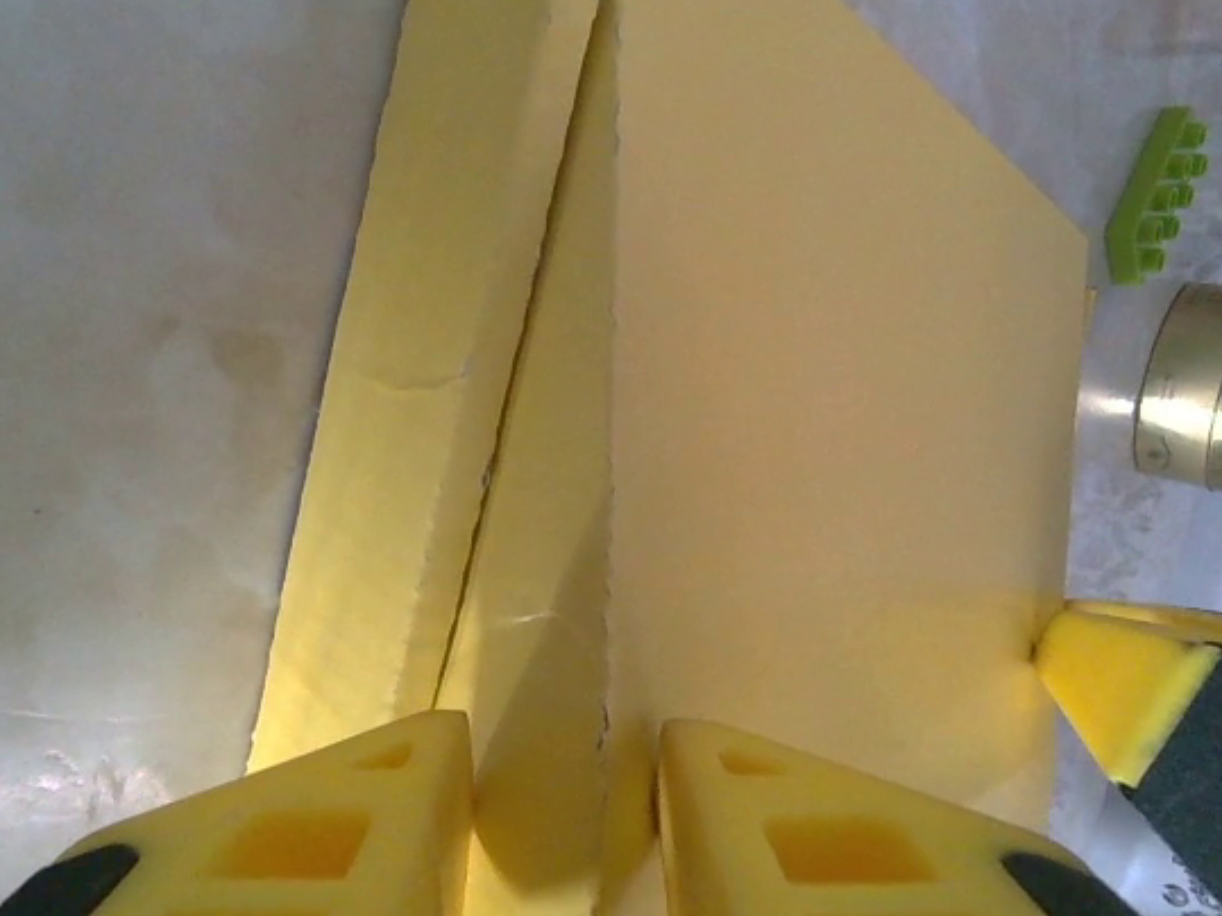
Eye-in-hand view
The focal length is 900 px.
<question>Range to the green toothed block? A rough figure will do. Tell me briefly.</question>
<answer>330 millimeters, roughly.</answer>
